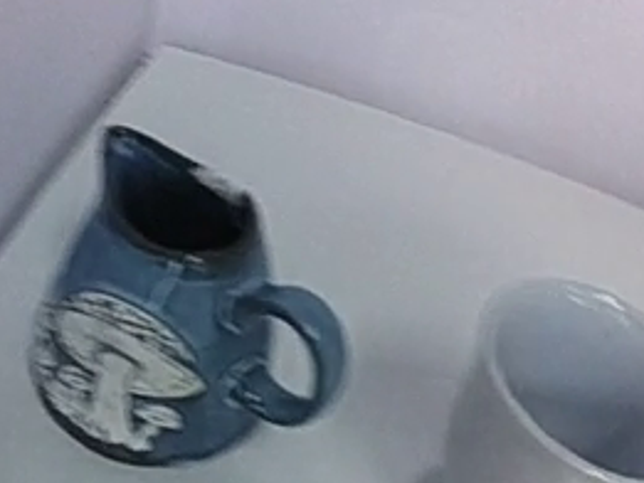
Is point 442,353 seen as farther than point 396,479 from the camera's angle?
Yes

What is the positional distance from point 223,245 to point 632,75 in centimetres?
35.0

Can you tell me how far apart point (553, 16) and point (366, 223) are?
191 millimetres

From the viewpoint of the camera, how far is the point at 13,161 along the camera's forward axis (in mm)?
365

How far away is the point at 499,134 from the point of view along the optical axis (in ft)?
1.841

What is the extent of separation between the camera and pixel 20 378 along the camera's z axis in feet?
1.007

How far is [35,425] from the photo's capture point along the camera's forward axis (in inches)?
11.52

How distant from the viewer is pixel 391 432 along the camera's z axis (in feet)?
1.109

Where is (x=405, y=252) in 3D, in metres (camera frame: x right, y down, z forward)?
(0.043, 0.005, 0.435)

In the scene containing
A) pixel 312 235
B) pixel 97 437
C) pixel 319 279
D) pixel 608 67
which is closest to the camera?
pixel 97 437

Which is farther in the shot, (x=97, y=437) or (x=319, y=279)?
(x=319, y=279)

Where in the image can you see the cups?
[573, 437]

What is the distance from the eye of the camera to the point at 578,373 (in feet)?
0.955

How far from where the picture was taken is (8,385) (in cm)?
30.3

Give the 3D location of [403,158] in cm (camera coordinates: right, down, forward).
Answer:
(4.9, -5.0, 50.6)

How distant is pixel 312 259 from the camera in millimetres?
411

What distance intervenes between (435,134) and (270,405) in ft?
0.986

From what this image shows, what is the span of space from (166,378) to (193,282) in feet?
0.119
